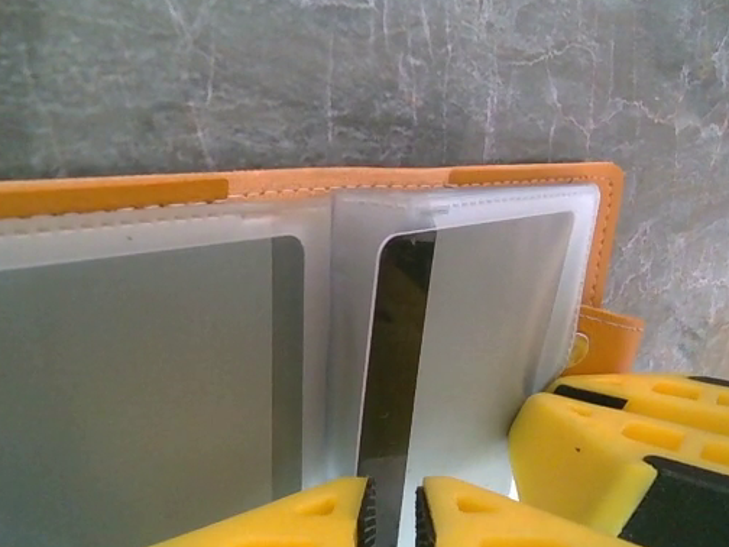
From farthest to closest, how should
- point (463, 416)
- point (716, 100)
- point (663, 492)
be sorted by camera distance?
point (716, 100) → point (463, 416) → point (663, 492)

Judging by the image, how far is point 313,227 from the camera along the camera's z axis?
3.49 inches

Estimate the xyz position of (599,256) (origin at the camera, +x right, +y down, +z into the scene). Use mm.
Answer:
(62, -4, 146)

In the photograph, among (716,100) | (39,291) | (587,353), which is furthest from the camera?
(716,100)

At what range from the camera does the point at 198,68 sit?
7.7cm

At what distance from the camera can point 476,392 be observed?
114 mm

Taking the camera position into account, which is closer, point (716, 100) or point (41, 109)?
point (41, 109)

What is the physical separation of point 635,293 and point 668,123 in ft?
0.161

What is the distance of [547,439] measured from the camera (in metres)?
0.113

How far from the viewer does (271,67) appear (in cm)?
8.3

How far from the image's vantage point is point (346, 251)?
0.090 metres

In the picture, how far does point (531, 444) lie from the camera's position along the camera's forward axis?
0.385 feet

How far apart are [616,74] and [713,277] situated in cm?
10.7

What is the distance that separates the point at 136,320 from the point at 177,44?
0.119 ft

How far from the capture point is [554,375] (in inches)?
5.23

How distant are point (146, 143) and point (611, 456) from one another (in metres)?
0.088

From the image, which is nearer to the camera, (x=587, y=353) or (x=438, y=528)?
(x=438, y=528)

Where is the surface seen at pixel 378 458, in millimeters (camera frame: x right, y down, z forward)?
(2, 33, 100)

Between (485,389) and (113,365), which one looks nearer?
(113,365)

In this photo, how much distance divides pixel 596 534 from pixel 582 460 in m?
0.035

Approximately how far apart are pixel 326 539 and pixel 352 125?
0.062 m

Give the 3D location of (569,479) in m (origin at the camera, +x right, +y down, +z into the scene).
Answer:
(0.038, 0.039, 0.104)

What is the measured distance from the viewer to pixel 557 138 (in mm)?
126
